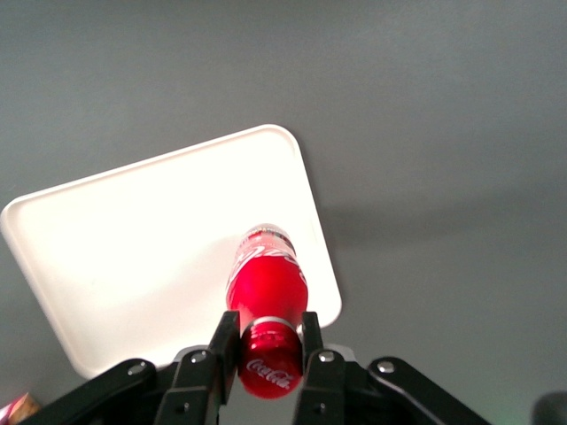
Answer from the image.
Q1. how far the bottle at pixel (264, 288) from the tray at pixel (133, 257)
1. 0.58 meters
2. 0.16 meters
3. 0.08 meters
4. 0.30 meters
A1. 4

Q2. farther from camera: the bottle at pixel (264, 288) than point (135, 319)?
1. No
2. Yes
A2. 1

Q3. Any idea how far point (44, 97) is from point (213, 43)?
1. 0.20 meters
2. 0.44 meters
A3. 1

Q4. how far apart point (326, 112) and point (135, 319)
1. 0.18 meters
2. 0.35 meters
A4. 2

Q5. Now find how far point (231, 40) is from point (151, 50).
1. 0.15 meters
2. 0.09 meters
A5. 2

Q6. depth of point (326, 112)
1. 0.09 meters
2. 0.24 meters
3. 0.15 meters
4. 0.40 meters
A6. 4

Q7. is the tray at pixel (133, 257) further away than 0.2 meters from cam
1. No
2. Yes
A7. 2

